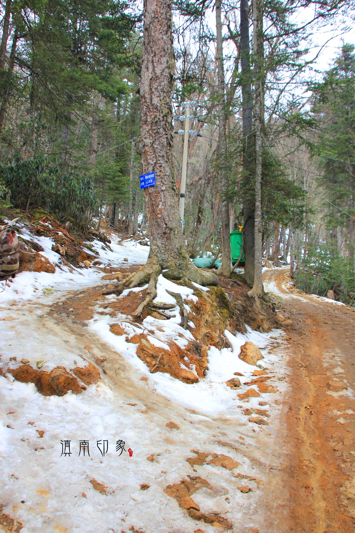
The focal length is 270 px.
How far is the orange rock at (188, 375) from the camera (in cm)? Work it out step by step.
Edges: (175, 372), (198, 380)
True size ~ 28.3 cm
Size in the image = sqrt((198 - 175)**2 + (380 - 372)**2) = 24 px
Distance from the camera = focal length * true size / size in the image = 270 * 28.3 / 24 = 318.4 cm
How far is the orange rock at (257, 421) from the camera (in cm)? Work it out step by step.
Edges: (248, 417), (268, 424)
True size ~ 19.8 cm
Size in the image = sqrt((268 - 248)**2 + (424 - 417)**2) = 21 px
Distance from the camera = focal length * true size / size in the image = 270 * 19.8 / 21 = 254.6 cm
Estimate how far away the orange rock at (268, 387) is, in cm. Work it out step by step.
Edges: (258, 390), (277, 390)
True size ~ 23.1 cm
Size in the image = 277 - 258 = 19 px
Distance from the camera = focal length * true size / size in the image = 270 * 23.1 / 19 = 328.3 cm
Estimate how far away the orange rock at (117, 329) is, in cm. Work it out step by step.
Edges: (111, 324), (125, 334)
True size ~ 21.4 cm
Size in the image = sqrt((125 - 111)**2 + (334 - 324)**2) = 17 px
Distance from the camera = focal length * true size / size in the image = 270 * 21.4 / 17 = 339.9 cm
